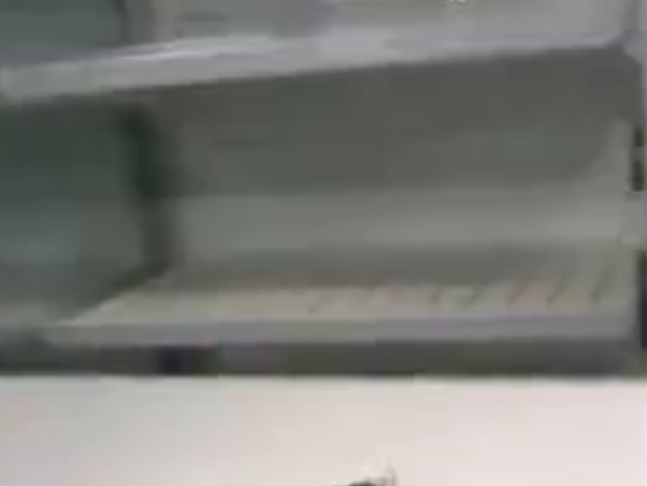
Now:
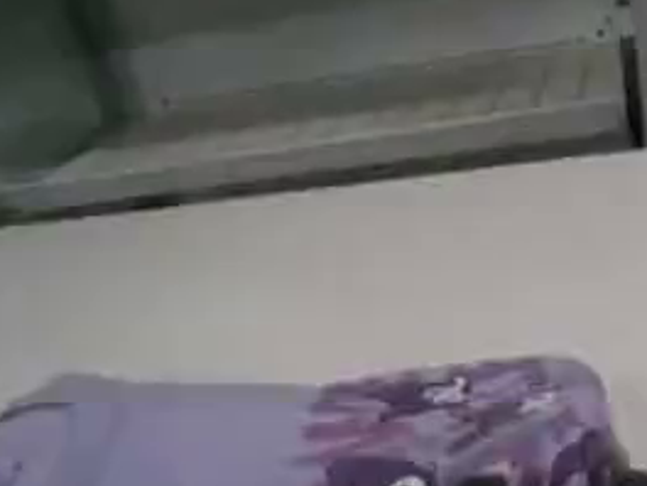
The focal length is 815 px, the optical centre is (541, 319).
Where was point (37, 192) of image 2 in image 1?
[70, 330]
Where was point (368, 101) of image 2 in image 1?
[395, 278]
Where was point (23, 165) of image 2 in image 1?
[61, 300]
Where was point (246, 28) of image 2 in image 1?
[292, 195]
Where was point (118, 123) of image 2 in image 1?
[156, 268]
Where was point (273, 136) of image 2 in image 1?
[300, 301]
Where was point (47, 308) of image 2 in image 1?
[55, 471]
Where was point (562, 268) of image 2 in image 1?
out of view
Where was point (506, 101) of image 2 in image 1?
[523, 296]
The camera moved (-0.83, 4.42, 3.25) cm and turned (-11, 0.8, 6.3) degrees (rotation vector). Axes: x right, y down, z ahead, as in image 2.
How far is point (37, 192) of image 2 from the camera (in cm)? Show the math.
In image 1: (70, 330)
Lens distortion: small
With the camera's turn undone = (70, 330) rotated by (11, -0.8, -6.3) degrees = (45, 225)
Disparity in y = 225 - 192 = 33 px
Pixels from centre = 225 - 319 = -94 px
Depth = (focal length * move down - pixels from centre * move ahead) / disparity = (815 * 4.42 - (-94) * 3.25) / 33 = (3602.3 - (-305.5)) / 33 = 3907.8 / 33 = 118.4 cm
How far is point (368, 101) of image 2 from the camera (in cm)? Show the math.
In image 1: (395, 278)
Lens distortion: small
With the camera's turn undone = (395, 278) rotated by (11, -0.8, -6.3) degrees = (367, 135)
Disparity in y = 135 - 101 = 34 px
Pixels from centre = 135 - 319 = -184 px
Depth = (focal length * move down - pixels from centre * move ahead) / disparity = (815 * 4.42 - (-184) * 3.25) / 34 = (3602.3 - (-598)) / 34 = 4200.3 / 34 = 123.5 cm
